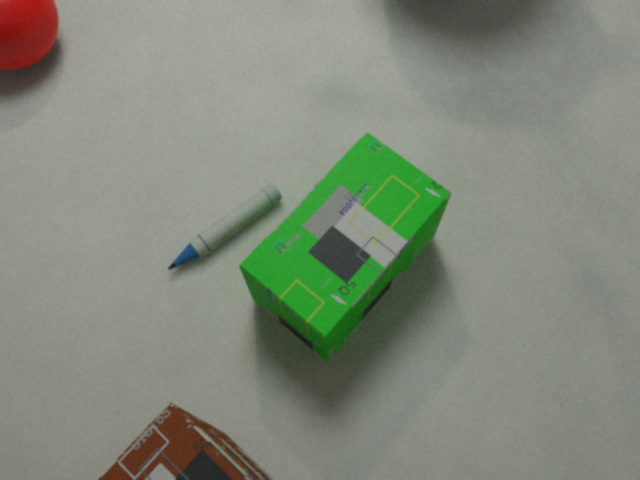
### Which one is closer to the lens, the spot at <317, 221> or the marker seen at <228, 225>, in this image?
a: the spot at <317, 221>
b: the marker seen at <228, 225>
a

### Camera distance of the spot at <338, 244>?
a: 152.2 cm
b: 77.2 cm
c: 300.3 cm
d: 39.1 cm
d

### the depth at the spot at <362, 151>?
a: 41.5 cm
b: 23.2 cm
a

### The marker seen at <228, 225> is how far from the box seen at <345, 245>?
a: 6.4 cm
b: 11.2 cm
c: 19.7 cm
b

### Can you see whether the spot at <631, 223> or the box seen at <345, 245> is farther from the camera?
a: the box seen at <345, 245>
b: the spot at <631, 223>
b

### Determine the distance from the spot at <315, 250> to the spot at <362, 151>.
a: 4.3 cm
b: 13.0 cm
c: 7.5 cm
c

